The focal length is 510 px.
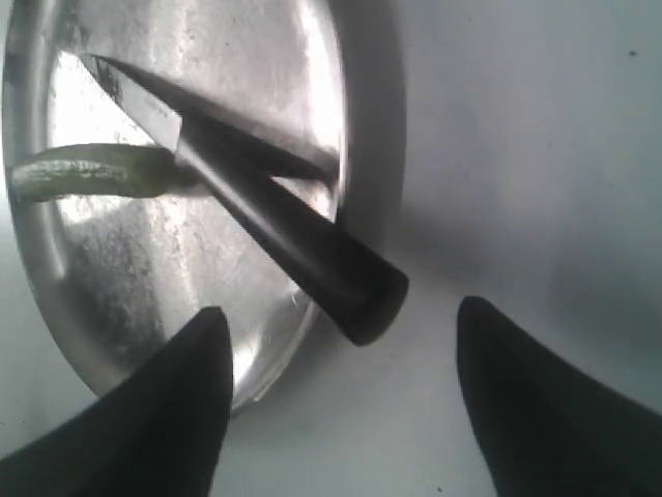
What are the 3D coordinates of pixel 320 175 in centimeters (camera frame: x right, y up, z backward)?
(-0.4, 2.6, -18.2)

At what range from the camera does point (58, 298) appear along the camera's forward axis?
292 mm

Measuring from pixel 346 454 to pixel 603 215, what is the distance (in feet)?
0.394

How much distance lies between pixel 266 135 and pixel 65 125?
0.159 metres

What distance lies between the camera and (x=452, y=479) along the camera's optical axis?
0.541ft

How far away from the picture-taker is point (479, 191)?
154mm

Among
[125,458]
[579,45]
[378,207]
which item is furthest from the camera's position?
[378,207]

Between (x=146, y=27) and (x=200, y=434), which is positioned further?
(x=146, y=27)

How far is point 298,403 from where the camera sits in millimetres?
203

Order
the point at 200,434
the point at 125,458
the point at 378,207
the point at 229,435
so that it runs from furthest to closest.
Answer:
the point at 229,435, the point at 378,207, the point at 200,434, the point at 125,458

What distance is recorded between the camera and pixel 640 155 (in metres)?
0.128

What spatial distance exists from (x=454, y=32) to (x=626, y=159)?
6.3cm

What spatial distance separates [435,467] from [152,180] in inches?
6.25

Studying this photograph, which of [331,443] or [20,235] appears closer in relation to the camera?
[331,443]

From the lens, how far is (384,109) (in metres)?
0.171

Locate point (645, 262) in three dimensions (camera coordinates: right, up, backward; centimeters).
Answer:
(7.9, -0.3, -12.9)

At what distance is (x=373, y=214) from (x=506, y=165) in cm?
4.8

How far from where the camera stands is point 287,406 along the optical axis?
0.207 m

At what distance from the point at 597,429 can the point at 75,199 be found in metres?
0.281

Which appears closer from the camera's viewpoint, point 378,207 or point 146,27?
point 378,207

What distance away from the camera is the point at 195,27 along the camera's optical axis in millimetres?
218

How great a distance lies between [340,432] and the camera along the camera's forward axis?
0.192 m

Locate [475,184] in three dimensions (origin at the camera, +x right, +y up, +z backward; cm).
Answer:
(4.4, 1.9, -15.5)
